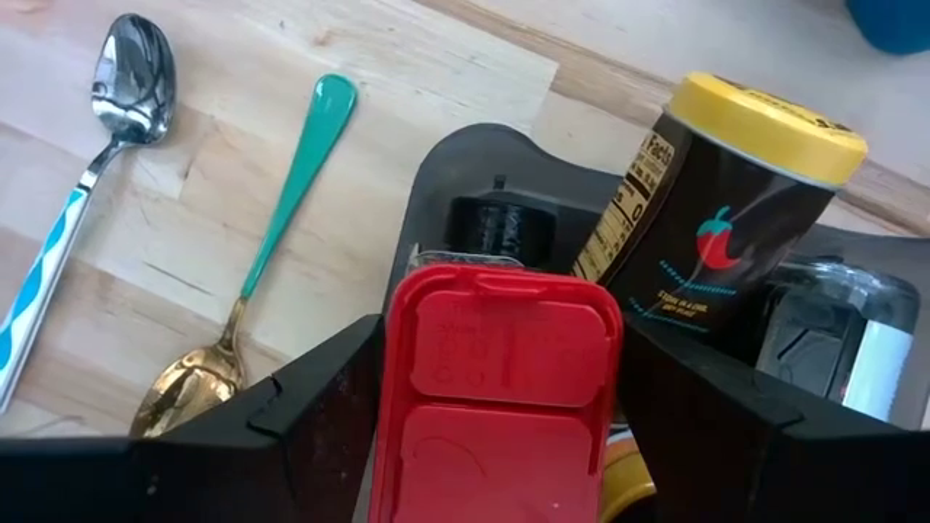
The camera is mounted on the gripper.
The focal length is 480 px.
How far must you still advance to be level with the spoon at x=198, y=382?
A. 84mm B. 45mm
A
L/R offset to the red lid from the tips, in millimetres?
4mm to the left
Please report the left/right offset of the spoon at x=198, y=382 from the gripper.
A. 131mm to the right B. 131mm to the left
B
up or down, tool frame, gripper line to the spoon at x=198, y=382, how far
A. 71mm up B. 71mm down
B
